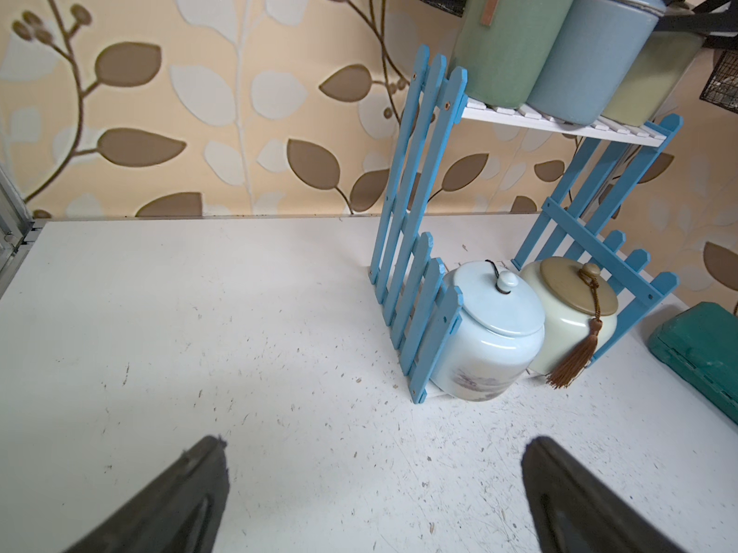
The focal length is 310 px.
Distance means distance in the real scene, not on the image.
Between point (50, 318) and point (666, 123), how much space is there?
728mm

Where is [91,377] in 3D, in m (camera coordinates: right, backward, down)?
(-0.276, -0.318, 0.094)

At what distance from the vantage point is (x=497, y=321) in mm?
291

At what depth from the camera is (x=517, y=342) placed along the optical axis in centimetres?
29.0

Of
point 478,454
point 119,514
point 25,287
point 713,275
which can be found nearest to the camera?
point 119,514

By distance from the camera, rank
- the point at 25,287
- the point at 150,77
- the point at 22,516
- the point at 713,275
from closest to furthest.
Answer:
the point at 22,516 < the point at 25,287 < the point at 150,77 < the point at 713,275

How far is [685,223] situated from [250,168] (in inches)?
36.60

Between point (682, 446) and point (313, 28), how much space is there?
715 millimetres

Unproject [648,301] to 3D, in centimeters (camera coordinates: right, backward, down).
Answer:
(34.2, -36.9, 2.9)

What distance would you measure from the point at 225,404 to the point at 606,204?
53.2 cm

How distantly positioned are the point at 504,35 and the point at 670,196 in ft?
2.491

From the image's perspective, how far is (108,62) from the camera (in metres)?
0.390

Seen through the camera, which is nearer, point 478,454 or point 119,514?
point 119,514

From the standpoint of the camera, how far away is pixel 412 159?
1.095 ft

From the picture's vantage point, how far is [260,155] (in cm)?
51.6

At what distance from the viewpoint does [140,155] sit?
46.3cm

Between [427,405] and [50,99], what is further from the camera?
[50,99]

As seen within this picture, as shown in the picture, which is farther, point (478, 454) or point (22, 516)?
point (478, 454)

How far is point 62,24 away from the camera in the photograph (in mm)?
360

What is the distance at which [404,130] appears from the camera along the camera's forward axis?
349mm

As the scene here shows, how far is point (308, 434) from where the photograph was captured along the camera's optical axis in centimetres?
31.8

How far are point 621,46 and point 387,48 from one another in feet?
1.063

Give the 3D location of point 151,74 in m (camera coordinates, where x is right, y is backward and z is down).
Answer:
(-0.281, -0.410, -0.245)
